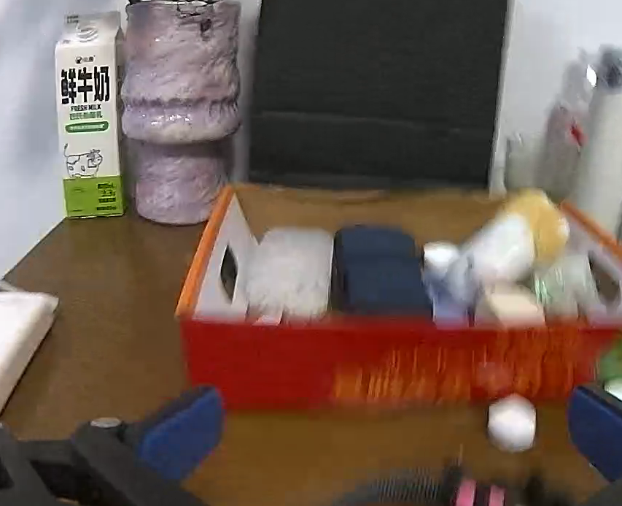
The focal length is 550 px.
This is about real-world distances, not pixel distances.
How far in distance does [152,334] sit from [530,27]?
533 mm

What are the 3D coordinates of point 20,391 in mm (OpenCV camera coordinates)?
(-212, 97, 343)

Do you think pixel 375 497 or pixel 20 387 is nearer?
pixel 375 497

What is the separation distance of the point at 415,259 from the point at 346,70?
0.664 ft

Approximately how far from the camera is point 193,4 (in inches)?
18.90

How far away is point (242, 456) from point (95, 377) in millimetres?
132

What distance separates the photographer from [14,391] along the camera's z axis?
13.51 inches

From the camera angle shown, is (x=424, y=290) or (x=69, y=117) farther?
(x=69, y=117)

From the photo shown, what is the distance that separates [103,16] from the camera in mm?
529

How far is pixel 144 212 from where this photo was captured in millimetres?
597

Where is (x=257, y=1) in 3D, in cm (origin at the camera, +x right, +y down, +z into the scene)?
(-6.8, -27.8, 56.0)

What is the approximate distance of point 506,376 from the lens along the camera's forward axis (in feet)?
1.030

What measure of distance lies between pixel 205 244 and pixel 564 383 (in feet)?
0.882

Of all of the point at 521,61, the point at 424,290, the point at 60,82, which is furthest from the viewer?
the point at 521,61

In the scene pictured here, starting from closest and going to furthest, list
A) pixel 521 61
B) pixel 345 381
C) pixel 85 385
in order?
pixel 345 381 → pixel 85 385 → pixel 521 61

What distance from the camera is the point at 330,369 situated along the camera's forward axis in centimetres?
30.9

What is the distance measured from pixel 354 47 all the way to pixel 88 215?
1.160ft

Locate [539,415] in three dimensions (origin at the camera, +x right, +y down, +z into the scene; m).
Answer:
(0.147, 0.107, 0.323)

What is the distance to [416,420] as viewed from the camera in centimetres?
31.9

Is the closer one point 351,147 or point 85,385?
point 85,385

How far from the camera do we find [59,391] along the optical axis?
34.8cm

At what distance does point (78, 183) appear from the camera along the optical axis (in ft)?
1.927

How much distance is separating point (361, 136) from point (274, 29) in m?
0.140
